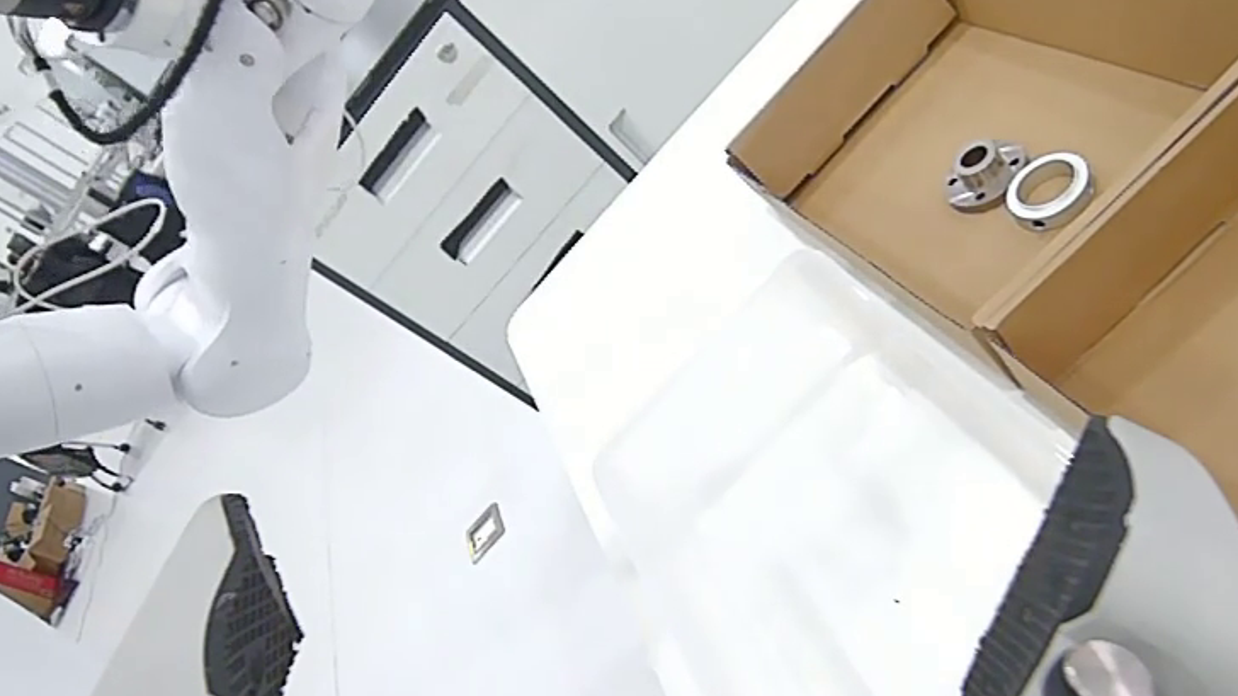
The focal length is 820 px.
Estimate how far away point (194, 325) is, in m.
0.535
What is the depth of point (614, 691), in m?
1.572
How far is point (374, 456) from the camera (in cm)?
286.1
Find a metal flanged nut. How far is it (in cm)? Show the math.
Pixel: (1019, 208)
Opposite edges: (1011, 214), (1086, 164)
Size in the image = √((1086 - 1011)² + (214 - 164)²) = 90 px
Physical size ≈ 5.7 cm
Depth = focal length × physical size / size in the image = 820 × 5.7 / 90 = 51.9 cm
